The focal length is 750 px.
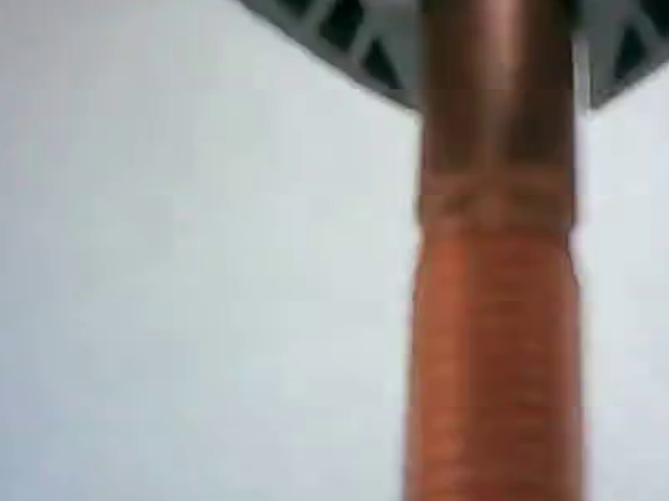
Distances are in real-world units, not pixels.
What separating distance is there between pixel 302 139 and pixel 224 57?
1.07 inches

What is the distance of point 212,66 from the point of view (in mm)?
176

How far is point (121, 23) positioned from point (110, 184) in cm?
4.1

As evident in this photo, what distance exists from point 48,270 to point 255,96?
0.076 m

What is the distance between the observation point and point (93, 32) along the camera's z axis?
0.565 ft

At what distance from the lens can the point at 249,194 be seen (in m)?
0.191

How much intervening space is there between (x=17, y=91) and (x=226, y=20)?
0.054 metres

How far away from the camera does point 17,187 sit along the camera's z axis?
0.191 metres

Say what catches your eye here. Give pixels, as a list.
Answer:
- bolt [497, 349]

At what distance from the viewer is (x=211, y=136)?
18.4 centimetres

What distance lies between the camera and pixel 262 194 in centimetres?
19.1

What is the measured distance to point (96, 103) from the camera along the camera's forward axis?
0.180 m

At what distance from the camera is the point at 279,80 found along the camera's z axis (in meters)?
0.178

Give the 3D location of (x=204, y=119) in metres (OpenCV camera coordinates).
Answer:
(-0.032, -0.032, 0.182)

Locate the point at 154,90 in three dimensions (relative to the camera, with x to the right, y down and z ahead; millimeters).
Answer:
(-43, -39, 179)
